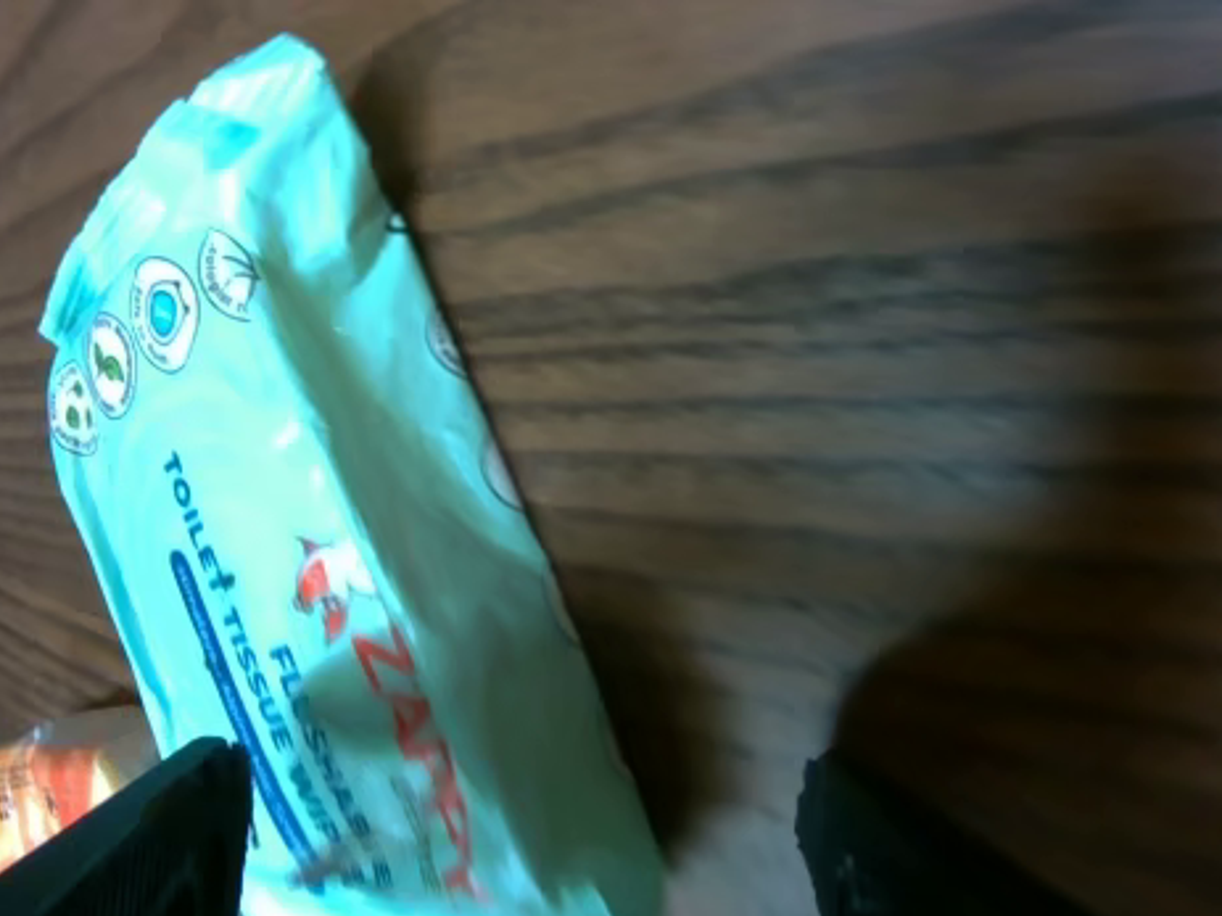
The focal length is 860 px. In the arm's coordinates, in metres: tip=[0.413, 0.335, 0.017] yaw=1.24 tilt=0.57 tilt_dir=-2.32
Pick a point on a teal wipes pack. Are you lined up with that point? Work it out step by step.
Teal wipes pack: pixel (291, 497)
Going straight down, the gripper lands at: (531, 786)
Gap right in the picture ≈ -0.027 m
Gap up in the picture ≈ 0.031 m
Picture right, in the arm's axes = (cos(yaw), sin(yaw)) = (cos(1.24), sin(1.24)) = (0.325, 0.946)
Picture up, in the arm's axes = (-sin(yaw), cos(yaw)) = (-0.946, 0.325)
Move = gap right × picture right + gap up × picture up = -0.027 × (0.325, 0.946) + 0.031 × (-0.946, 0.325) = (-0.038, -0.015) m
Goal = tip + move = (0.413, 0.335) + (-0.038, -0.015) = (0.375, 0.320) m
Distance to move = √((-0.038)² + (-0.015)²) = 0.041 m
Lined up (within 0.02 m)? 0.041 ≥ 0.02, so no
